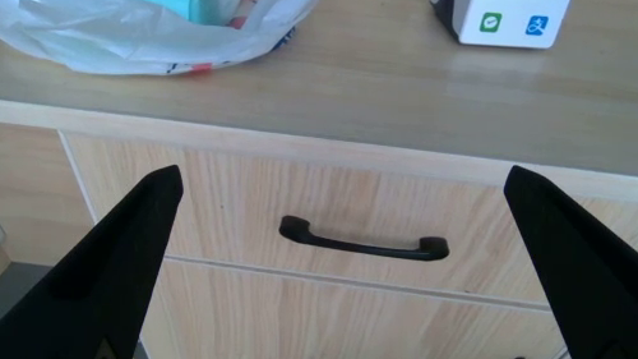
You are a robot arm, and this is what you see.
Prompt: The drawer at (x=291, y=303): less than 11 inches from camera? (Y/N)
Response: N.

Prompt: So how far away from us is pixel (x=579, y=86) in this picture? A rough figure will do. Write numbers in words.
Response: Fourteen inches.

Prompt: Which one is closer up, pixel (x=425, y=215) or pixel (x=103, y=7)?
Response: Pixel (x=103, y=7).

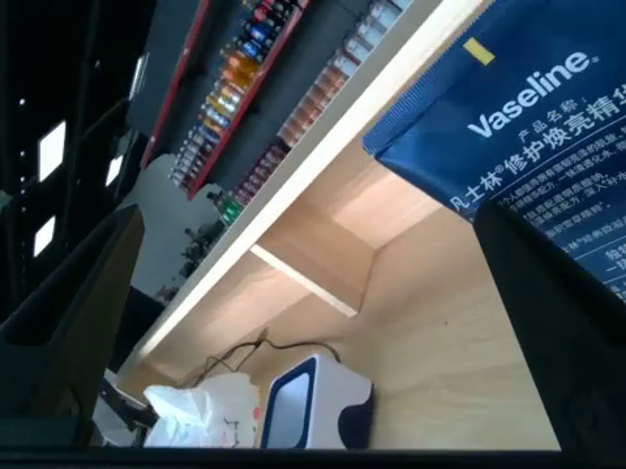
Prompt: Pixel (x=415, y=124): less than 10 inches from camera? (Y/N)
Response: Y.

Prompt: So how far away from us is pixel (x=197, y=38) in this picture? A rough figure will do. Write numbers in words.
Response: Eighty inches.

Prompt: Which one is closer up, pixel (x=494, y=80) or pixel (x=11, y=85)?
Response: Pixel (x=494, y=80).

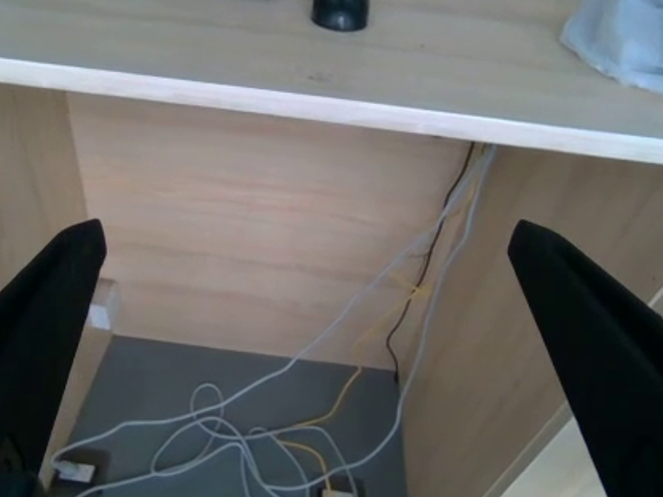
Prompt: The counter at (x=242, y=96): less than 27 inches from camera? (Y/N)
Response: Y.

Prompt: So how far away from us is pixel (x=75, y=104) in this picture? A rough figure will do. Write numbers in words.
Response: Thirty-three inches.

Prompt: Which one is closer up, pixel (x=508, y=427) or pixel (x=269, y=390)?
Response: Pixel (x=508, y=427).

